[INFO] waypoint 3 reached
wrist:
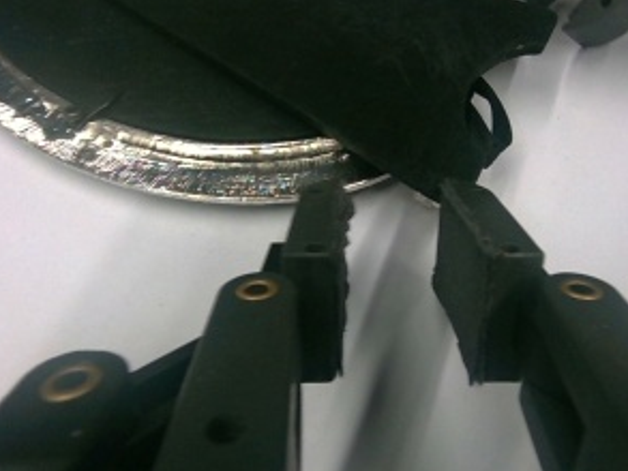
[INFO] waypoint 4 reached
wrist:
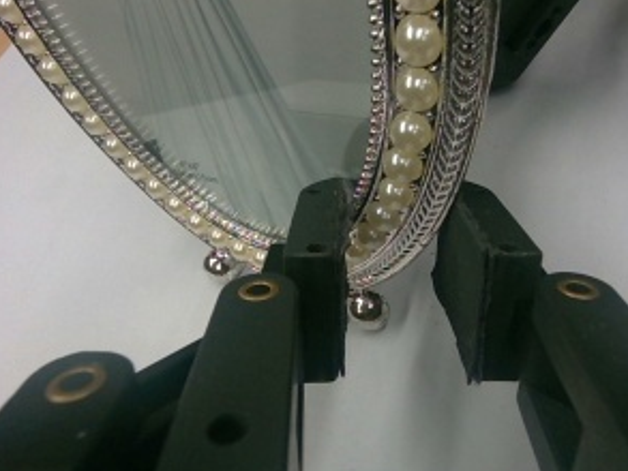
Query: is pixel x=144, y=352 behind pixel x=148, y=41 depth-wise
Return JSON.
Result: {"result": true}
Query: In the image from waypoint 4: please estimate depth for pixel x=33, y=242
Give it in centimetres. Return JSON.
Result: {"result_cm": 22.2}
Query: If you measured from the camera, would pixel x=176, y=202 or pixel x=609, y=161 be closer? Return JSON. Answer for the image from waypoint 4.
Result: {"result": "pixel x=609, y=161"}
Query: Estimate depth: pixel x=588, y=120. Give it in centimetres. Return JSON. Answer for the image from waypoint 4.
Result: {"result_cm": 13.8}
